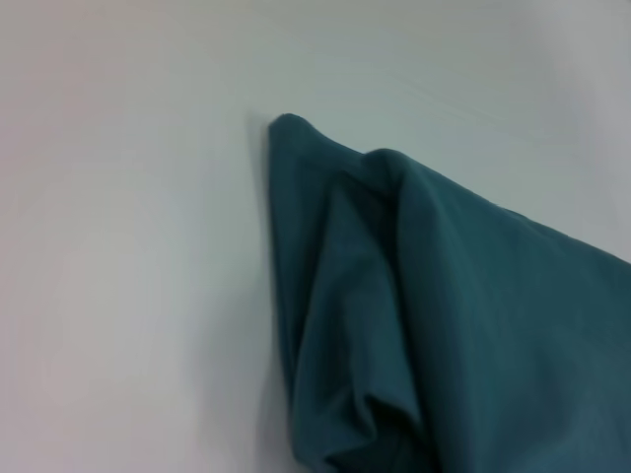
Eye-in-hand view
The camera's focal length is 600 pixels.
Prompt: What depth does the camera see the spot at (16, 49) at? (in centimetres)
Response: 25.3 centimetres

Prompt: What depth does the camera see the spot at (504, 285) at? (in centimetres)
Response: 34.3 centimetres

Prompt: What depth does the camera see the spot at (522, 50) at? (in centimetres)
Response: 58.9 centimetres

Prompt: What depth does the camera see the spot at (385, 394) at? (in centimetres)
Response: 24.6 centimetres

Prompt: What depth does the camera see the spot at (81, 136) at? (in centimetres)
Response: 24.6 centimetres

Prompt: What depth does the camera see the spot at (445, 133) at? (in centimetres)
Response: 40.9 centimetres

